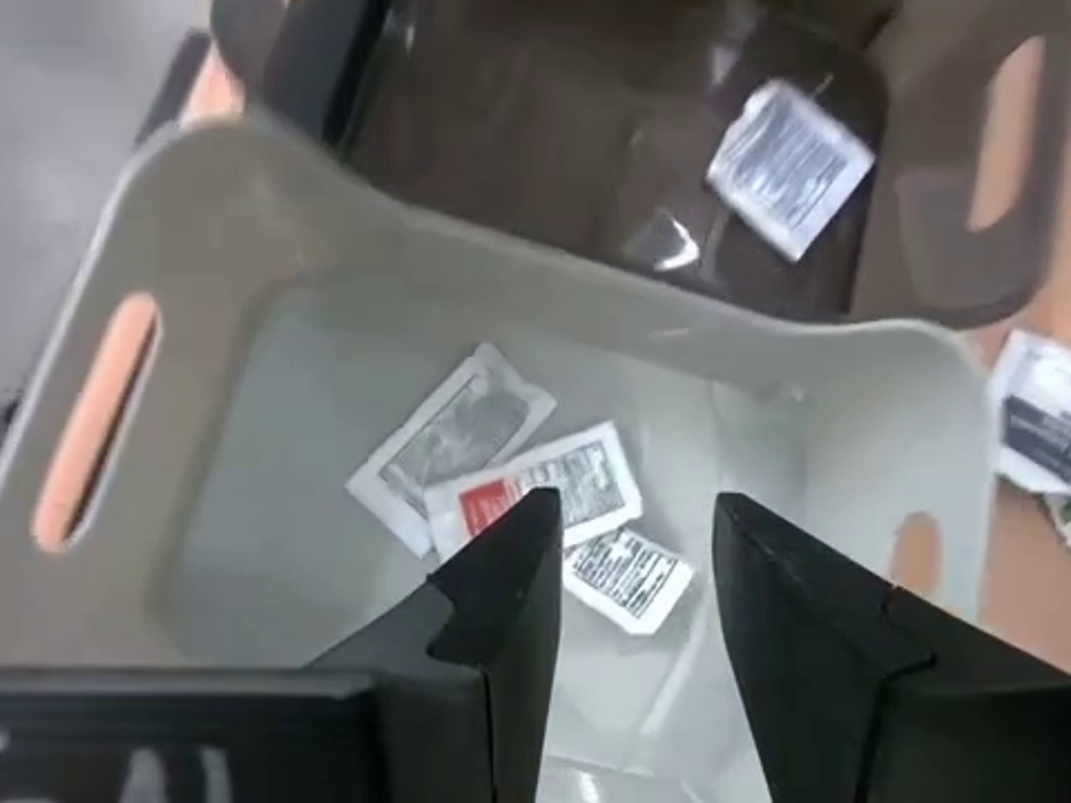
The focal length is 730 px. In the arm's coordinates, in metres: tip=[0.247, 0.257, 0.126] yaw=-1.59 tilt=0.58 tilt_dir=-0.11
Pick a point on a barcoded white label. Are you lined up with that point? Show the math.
Barcoded white label: at (793, 163)
Going straight down, the gripper lands at: (599, 557)
Offset right in the picture ≈ 0.066 m
Offset up in the picture ≈ 0.131 m
Picture right, in the arm's axes = (cos(yaw), sin(yaw)) = (cos(-1.59), sin(-1.59)) = (-0.019, -1.000)
Picture up, in the arm's axes = (-sin(yaw), cos(yaw)) = (1.000, -0.019)
Move = offset right × picture right + offset up × picture up = 0.066 × (-0.019, -1.000) + 0.131 × (1.000, -0.019) = (0.130, -0.068) m
Goal = tip + move = (0.247, 0.257) + (0.130, -0.068) = (0.377, 0.189) m
Length of the move = √(0.130² + (-0.068)²) = 0.147 m
Lined up (within 0.02 m)? 0.147 ≥ 0.02, so no
